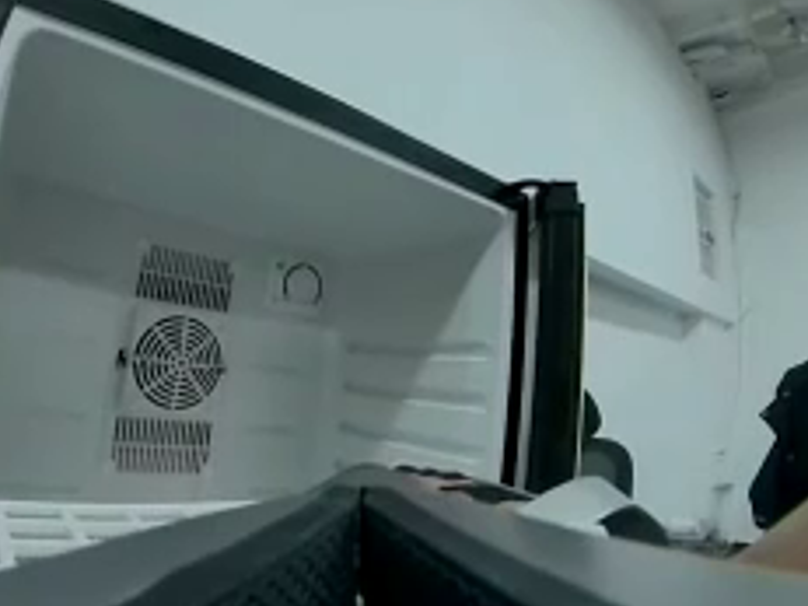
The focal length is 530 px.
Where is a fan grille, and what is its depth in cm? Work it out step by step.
Location: (180, 359)
Opposite edges: (131, 362), (222, 362)
Span in pixels = 222 - 131 = 91 px
Actual span ~ 8.0 cm
Distance = focal length * actual span / span in pixels = 530 * 8.0 / 91 = 46.6 cm
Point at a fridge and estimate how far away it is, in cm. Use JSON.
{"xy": [173, 281], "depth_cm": 45.6}
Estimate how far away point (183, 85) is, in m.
0.269
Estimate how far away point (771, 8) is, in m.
2.468
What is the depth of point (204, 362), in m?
0.461
